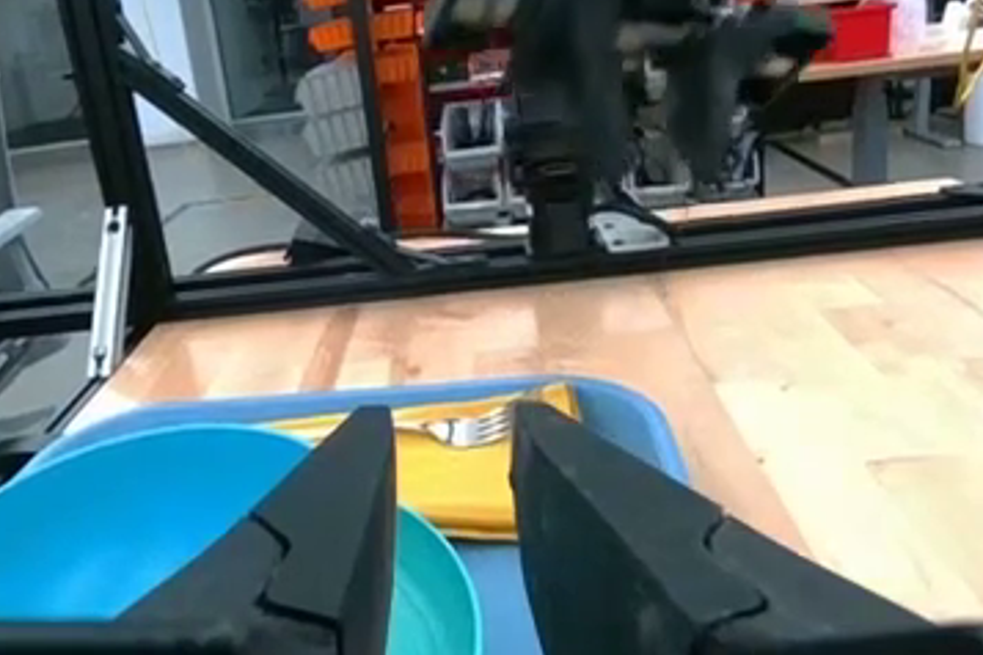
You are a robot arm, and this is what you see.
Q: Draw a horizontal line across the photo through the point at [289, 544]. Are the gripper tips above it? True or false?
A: True.
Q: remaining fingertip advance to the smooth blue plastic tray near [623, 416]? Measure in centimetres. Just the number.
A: 32.2
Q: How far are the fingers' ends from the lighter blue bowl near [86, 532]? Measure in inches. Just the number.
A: 12.1
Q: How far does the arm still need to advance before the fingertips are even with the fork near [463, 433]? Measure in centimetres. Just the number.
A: 32.7
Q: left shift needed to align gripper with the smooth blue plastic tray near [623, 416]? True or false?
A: False.
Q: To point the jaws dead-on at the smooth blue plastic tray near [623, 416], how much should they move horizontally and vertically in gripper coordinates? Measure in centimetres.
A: right by 12.7, down by 17.5
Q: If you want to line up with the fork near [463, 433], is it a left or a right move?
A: right
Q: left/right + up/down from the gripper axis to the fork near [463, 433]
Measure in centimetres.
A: right by 4.4, down by 18.8
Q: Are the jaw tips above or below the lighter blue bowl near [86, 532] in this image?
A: Above.
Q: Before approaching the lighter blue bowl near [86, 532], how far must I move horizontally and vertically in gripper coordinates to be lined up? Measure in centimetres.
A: left by 12.7, down by 17.3
